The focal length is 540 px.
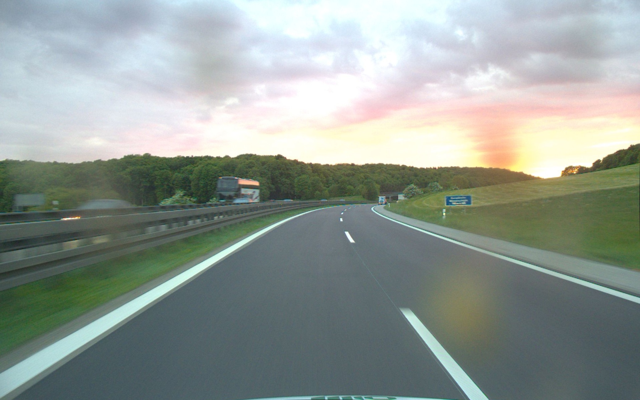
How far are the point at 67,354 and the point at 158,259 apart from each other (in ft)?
21.7

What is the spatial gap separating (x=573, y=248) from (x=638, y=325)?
987cm

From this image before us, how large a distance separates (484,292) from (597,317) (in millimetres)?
2045

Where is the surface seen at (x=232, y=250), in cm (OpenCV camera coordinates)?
(-264, 147, 1530)

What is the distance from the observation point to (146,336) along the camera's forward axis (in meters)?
5.91

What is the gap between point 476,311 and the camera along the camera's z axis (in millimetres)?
7364

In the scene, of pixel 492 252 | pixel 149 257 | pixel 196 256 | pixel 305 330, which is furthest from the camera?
pixel 492 252

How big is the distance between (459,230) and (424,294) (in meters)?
18.2

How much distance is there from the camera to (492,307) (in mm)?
7697

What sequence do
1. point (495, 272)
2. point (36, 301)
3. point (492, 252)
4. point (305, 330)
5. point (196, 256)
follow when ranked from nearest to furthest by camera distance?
point (305, 330)
point (36, 301)
point (495, 272)
point (196, 256)
point (492, 252)

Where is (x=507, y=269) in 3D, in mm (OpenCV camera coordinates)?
(3982, 1525, 11769)

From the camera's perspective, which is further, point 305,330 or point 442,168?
point 442,168

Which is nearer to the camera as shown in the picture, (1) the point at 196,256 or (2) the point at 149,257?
(2) the point at 149,257

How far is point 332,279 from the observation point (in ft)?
33.5

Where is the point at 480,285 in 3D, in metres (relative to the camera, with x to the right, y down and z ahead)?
(2.76, 1.50, 9.54)

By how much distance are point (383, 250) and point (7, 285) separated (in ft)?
36.8

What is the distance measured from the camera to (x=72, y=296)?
7481mm

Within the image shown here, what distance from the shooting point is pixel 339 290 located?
885 cm

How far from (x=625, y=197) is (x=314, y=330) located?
171 ft

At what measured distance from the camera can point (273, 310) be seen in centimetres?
737

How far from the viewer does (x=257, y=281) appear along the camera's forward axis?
9.88 metres

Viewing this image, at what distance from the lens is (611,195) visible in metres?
52.7

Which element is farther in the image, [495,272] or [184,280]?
[495,272]
